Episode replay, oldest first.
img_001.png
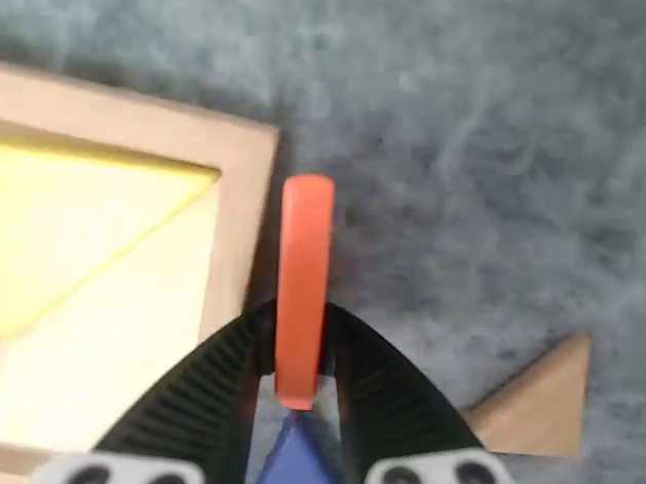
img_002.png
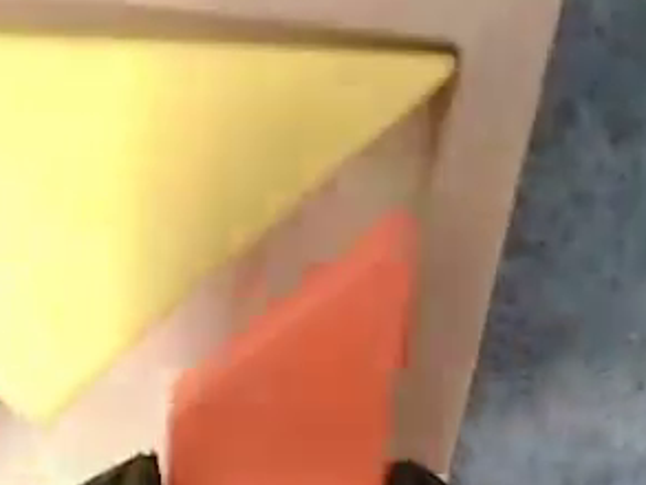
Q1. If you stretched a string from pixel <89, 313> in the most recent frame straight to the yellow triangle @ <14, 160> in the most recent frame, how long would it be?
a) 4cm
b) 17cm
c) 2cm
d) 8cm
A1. c)

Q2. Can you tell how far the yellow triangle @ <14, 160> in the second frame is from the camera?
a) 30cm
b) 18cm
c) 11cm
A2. c)

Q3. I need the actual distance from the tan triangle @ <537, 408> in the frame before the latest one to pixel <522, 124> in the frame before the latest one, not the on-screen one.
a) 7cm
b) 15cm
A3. a)

